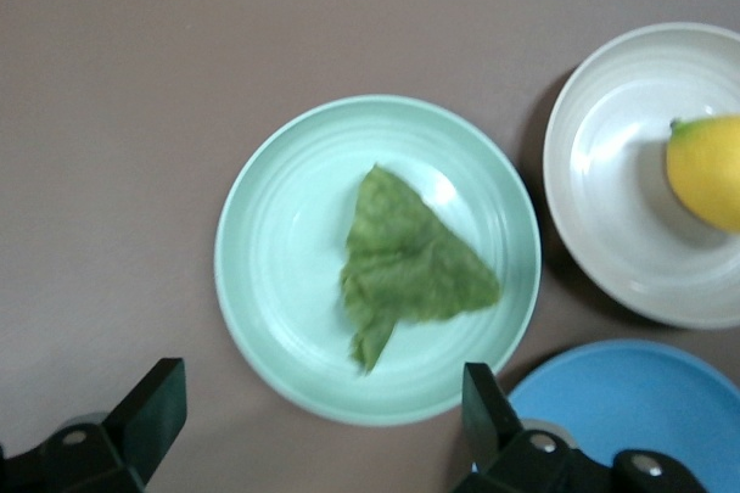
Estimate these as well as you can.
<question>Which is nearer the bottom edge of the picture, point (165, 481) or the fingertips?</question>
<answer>Point (165, 481).</answer>
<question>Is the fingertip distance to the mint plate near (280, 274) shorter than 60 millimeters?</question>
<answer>No.</answer>
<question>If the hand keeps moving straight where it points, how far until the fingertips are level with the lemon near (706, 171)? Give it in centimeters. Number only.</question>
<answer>12.3</answer>
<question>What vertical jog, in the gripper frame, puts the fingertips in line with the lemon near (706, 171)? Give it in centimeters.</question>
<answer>up: 7.3</answer>
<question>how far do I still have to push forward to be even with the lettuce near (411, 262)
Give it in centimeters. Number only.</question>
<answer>12.9</answer>
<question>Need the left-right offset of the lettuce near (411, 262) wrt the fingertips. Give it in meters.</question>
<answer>right: 0.046</answer>
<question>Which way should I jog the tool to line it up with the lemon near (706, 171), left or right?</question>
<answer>right</answer>
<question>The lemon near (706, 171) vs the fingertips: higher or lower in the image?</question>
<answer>Higher.</answer>
